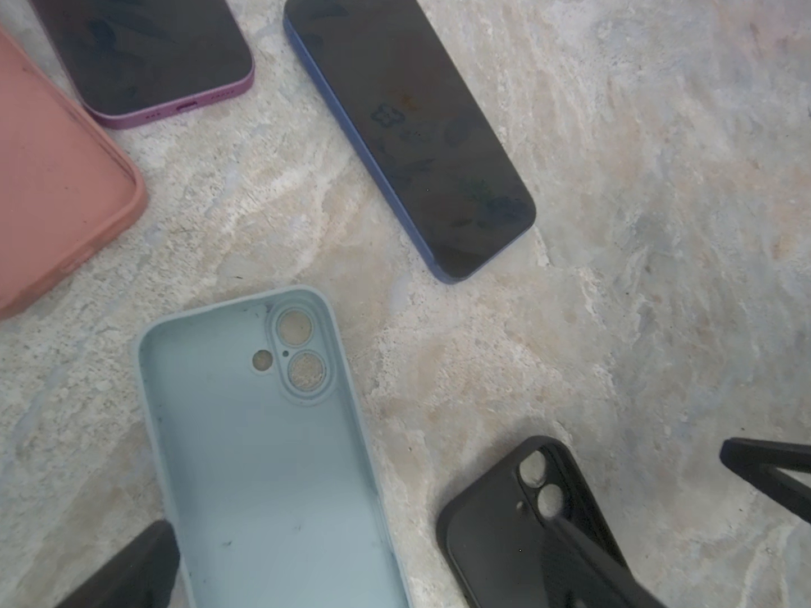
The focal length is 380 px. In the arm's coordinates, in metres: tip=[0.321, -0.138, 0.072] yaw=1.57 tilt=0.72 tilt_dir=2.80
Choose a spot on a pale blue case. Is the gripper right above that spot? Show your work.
Pale blue case: at (278, 474)
Where the gripper would land: (311, 491)
Gap right in the picture ≈ -0.013 m
Gap up in the picture ≈ 0.007 m
Picture right, in the arm's axes = (cos(yaw), sin(yaw)) = (cos(1.57), sin(1.57)) = (0.001, 1.000)
Picture up, in the arm's axes = (-sin(yaw), cos(yaw)) = (-1.000, 0.001)
Move = gap right * picture right + gap up * picture up = -0.013 * (0.001, 1.000) + 0.007 * (-1.000, 0.001) = (-0.007, -0.013) m
Goal = tip + move = (0.321, -0.138) + (-0.007, -0.013) = (0.314, -0.151) m
Length of the move = sqrt((-0.007)^2 + (-0.013)^2) = 0.015 m
Lined up (within 0.02 m)? 0.015 < 0.02, so yes
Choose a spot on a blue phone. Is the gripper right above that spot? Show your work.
Blue phone: at (413, 130)
Where the gripper would land: (311, 491)
Gap right in the picture ≈ 0.045 m
Gap up in the picture ≈ 0.155 m
Picture right, in the arm's axes = (cos(yaw), sin(yaw)) = (cos(1.57), sin(1.57)) = (0.001, 1.000)
Picture up, in the arm's axes = (-sin(yaw), cos(yaw)) = (-1.000, 0.001)
Move = gap right * picture right + gap up * picture up = 0.045 * (0.001, 1.000) + 0.155 * (-1.000, 0.001) = (-0.155, 0.045) m
Goal = tip + move = (0.321, -0.138) + (-0.155, 0.045) = (0.166, -0.093) m
Length of the move = sqrt((-0.155)^2 + 0.045^2) = 0.161 m
Lined up (within 0.02 m)? 0.161 >= 0.02, so no
